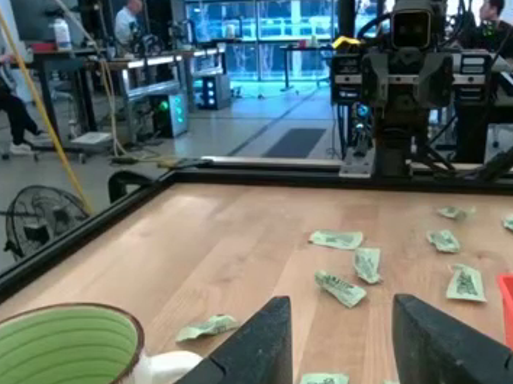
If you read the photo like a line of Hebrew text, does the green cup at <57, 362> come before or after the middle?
After.
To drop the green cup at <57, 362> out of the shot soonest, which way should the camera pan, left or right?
Right.
